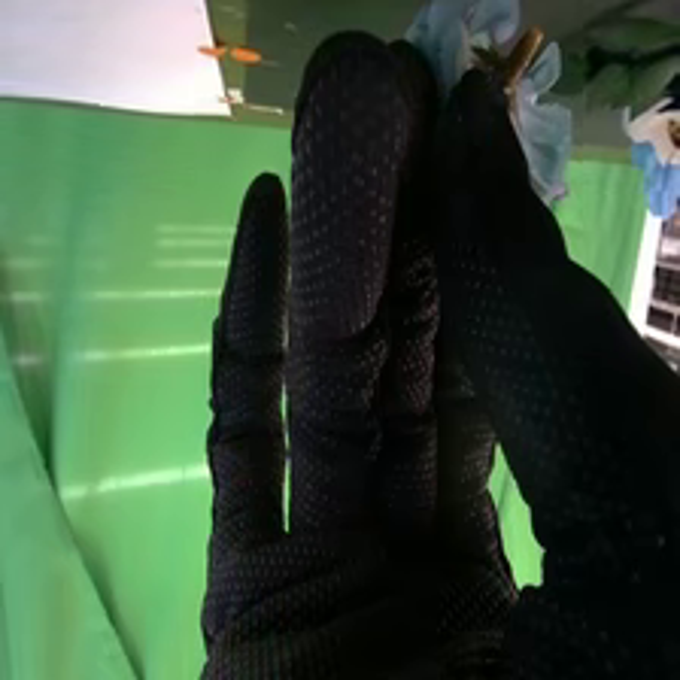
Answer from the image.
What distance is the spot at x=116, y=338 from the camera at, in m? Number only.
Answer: 0.452
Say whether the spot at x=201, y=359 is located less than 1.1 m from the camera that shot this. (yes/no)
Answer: yes
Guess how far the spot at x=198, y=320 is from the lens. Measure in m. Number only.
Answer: 0.487
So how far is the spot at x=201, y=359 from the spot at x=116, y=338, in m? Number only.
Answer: 0.107
